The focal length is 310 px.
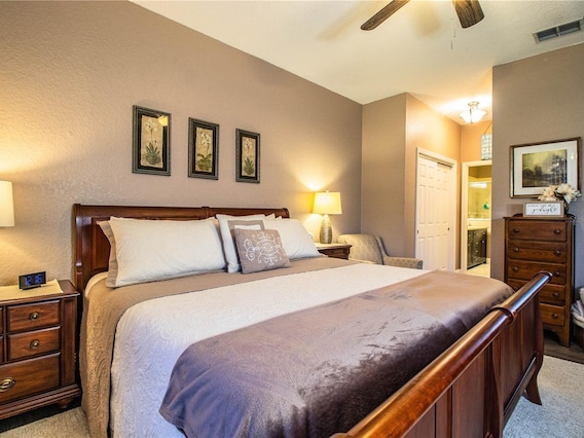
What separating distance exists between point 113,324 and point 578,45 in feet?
15.0

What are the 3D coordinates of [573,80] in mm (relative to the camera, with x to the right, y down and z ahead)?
(2767, -1365, 3158)

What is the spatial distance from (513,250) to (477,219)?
507 centimetres

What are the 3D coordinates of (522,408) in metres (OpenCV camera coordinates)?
(1.42, 1.17, 1.96)

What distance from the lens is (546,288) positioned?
299cm

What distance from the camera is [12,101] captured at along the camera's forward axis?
74.1 inches

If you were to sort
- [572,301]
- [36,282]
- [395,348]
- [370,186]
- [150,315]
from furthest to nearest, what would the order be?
[370,186] → [572,301] → [36,282] → [150,315] → [395,348]

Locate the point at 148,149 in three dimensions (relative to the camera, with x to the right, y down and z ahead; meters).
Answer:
(-1.19, -0.57, 2.47)

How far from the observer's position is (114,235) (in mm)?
1843

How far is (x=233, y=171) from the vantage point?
3.07 meters

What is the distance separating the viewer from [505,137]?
3.57 m

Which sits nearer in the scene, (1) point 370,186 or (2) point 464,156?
(1) point 370,186

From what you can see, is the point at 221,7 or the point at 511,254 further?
the point at 511,254

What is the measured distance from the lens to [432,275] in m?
2.08

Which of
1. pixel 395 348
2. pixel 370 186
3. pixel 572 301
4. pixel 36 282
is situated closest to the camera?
pixel 395 348

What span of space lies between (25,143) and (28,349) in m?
1.29

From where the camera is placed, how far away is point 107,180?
227 centimetres

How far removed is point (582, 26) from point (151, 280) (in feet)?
13.5

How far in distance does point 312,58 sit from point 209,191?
1.81 metres

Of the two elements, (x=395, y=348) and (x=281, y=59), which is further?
(x=281, y=59)

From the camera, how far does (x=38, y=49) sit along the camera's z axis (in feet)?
6.44

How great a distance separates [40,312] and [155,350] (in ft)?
3.69

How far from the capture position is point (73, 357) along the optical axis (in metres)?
1.78
